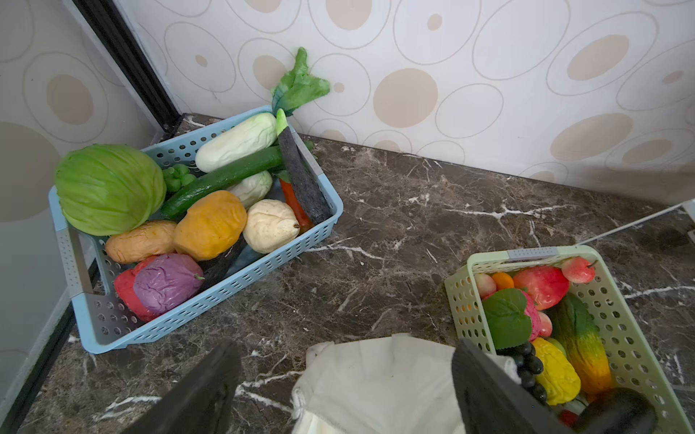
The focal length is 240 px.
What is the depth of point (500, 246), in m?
0.426
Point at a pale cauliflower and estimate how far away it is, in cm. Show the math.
Position in the image: (270, 225)
Edges: (245, 237), (293, 211)
Apparent size = √((293 - 245)² + (237 - 211)²) = 55 px
Physical size ≈ 7.2 cm
Distance from the camera = focal length · physical size / apparent size = 240 · 7.2 / 55 = 31.4 cm
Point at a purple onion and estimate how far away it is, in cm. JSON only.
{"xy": [165, 282], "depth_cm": 23.8}
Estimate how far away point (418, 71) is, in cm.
36.7
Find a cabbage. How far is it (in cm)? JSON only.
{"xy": [108, 187], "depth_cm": 24.9}
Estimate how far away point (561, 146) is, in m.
0.447
